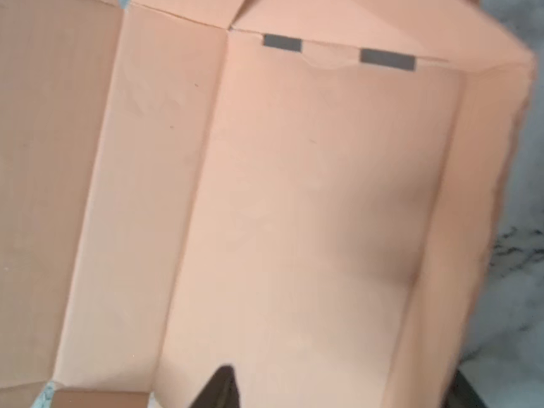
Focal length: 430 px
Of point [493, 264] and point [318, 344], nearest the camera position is point [493, 264].
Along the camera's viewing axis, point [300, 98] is 138 millimeters out.
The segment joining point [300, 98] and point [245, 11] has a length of 34 millimeters.
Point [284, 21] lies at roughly 134 millimeters from the camera.
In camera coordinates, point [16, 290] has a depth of 152 millimeters.
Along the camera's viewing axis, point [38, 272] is 153 millimeters out.
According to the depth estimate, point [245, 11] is 142 millimeters from the camera.
